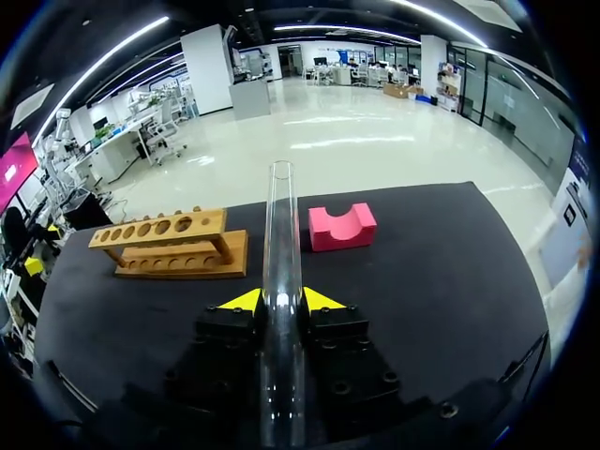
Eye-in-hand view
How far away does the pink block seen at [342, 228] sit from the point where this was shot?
0.24 meters.
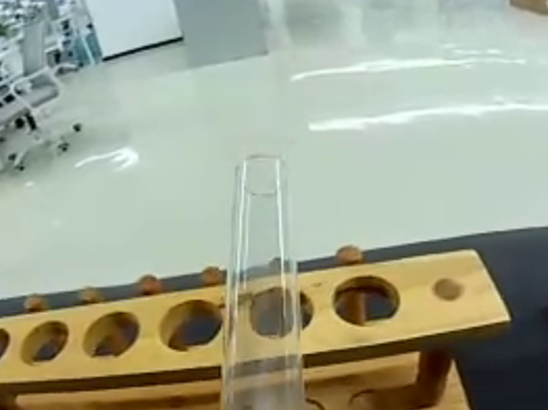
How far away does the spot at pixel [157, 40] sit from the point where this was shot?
4.61 meters.
